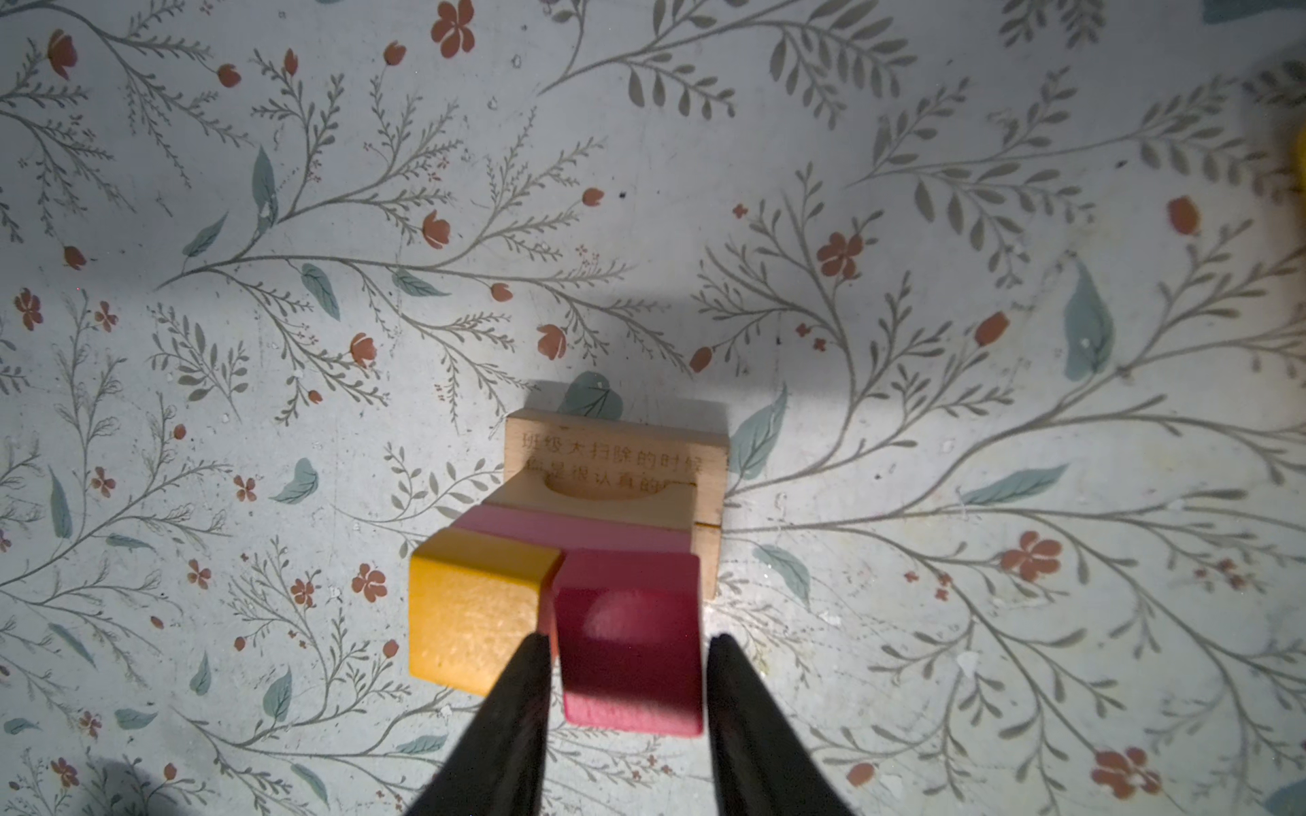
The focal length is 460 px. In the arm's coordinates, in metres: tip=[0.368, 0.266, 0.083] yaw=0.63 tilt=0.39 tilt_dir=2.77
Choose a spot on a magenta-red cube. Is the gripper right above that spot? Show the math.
Magenta-red cube: at (630, 657)
Where the gripper would land: (625, 659)
Gap right in the picture ≈ 0.002 m
Gap up in the picture ≈ 0.005 m
Picture right, in the arm's axes = (cos(yaw), sin(yaw)) = (cos(0.63), sin(0.63)) = (0.808, 0.589)
Picture up, in the arm's axes = (-sin(yaw), cos(yaw)) = (-0.589, 0.808)
Move = gap right · picture right + gap up · picture up = 0.002 · (0.808, 0.589) + 0.005 · (-0.589, 0.808) = (-0.001, 0.005) m
Goal = tip + move = (0.368, 0.266) + (-0.001, 0.005) = (0.367, 0.271) m
Length of the move = √((-0.001)² + 0.005²) = 0.005 m
Lined up (within 0.02 m)? 0.005 < 0.02, so yes
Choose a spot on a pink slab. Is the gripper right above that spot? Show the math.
Pink slab: at (572, 529)
Where the gripper would land: (625, 659)
Gap right in the picture ≈ -0.017 m
Gap up in the picture ≈ 0.017 m
Picture right, in the arm's axes = (cos(yaw), sin(yaw)) = (cos(0.63), sin(0.63)) = (0.808, 0.589)
Picture up, in the arm's axes = (-sin(yaw), cos(yaw)) = (-0.589, 0.808)
Move = gap right · picture right + gap up · picture up = -0.017 · (0.808, 0.589) + 0.017 · (-0.589, 0.808) = (-0.024, 0.004) m
Goal = tip + move = (0.368, 0.266) + (-0.024, 0.004) = (0.344, 0.270) m
Length of the move = √((-0.024)² + 0.004²) = 0.024 m
Lined up (within 0.02 m)? 0.024 ≥ 0.02, so no
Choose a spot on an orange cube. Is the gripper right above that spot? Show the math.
Orange cube: at (473, 607)
Where the gripper would land: (625, 659)
Gap right in the picture ≈ -0.033 m
Gap up in the picture ≈ 0.008 m
Picture right, in the arm's axes = (cos(yaw), sin(yaw)) = (cos(0.63), sin(0.63)) = (0.808, 0.589)
Picture up, in the arm's axes = (-sin(yaw), cos(yaw)) = (-0.589, 0.808)
Move = gap right · picture right + gap up · picture up = -0.033 · (0.808, 0.589) + 0.008 · (-0.589, 0.808) = (-0.031, -0.013) m
Goal = tip + move = (0.368, 0.266) + (-0.031, -0.013) = (0.337, 0.253) m
Length of the move = √((-0.031)² + (-0.013)²) = 0.034 m
Lined up (within 0.02 m)? 0.034 ≥ 0.02, so no
